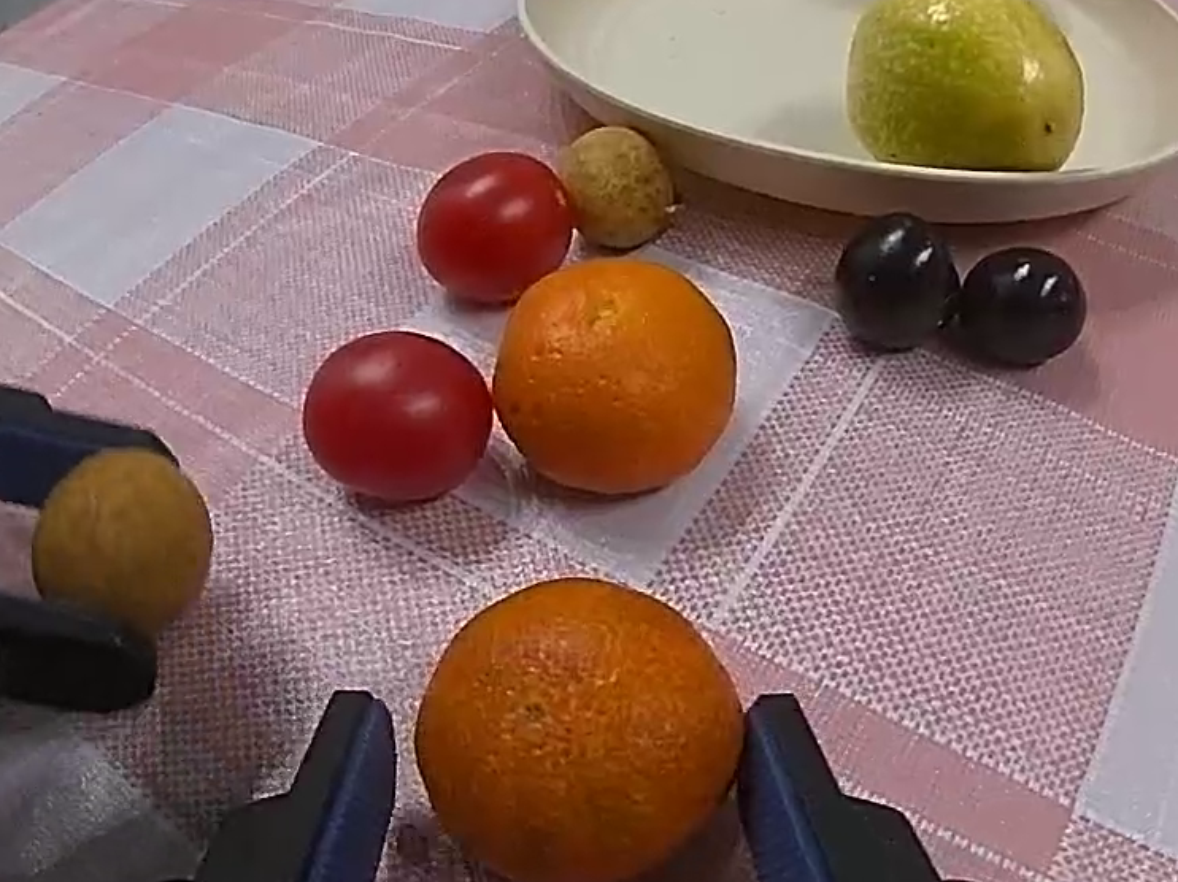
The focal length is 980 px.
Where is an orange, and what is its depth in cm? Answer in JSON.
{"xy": [580, 724], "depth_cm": 11.1}
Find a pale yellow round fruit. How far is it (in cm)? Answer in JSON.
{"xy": [121, 538], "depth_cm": 12.9}
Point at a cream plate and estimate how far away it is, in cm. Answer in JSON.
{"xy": [694, 23], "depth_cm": 27.9}
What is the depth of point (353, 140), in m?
0.26
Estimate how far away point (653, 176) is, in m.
0.20
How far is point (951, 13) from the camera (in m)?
0.18
